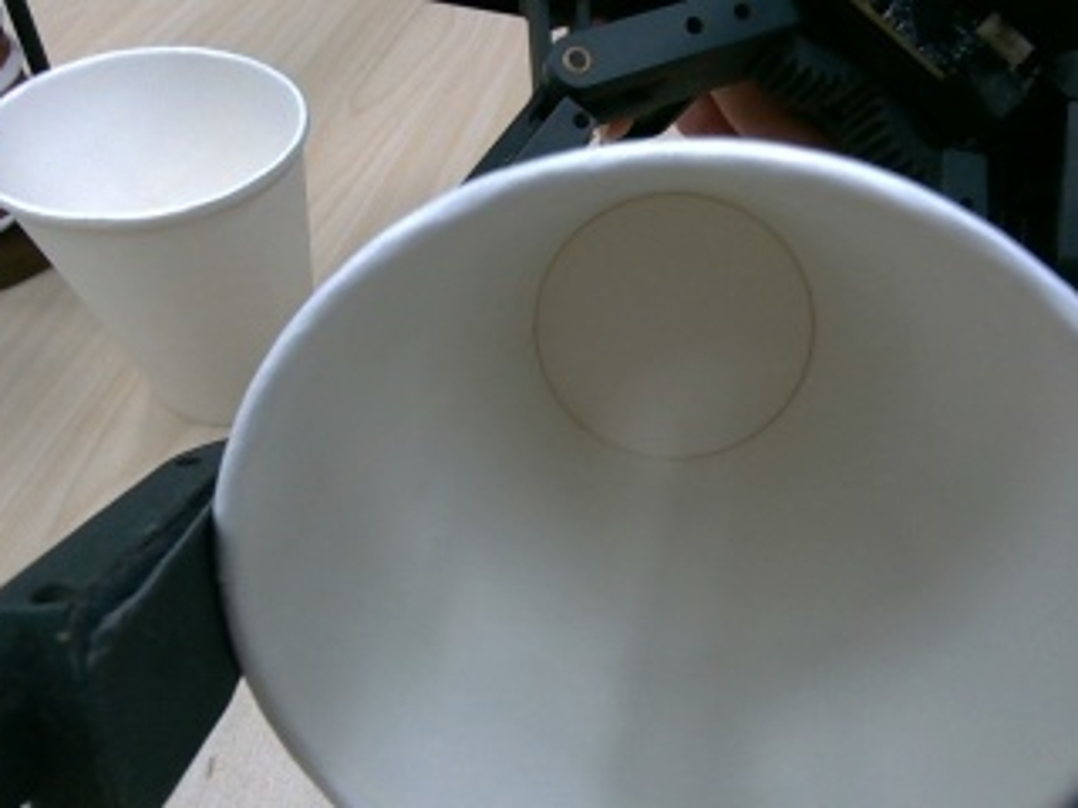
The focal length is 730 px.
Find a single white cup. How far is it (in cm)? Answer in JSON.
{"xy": [149, 217], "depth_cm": 16.0}
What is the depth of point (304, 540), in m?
0.07
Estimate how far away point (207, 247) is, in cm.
17.3
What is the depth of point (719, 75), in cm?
14.0
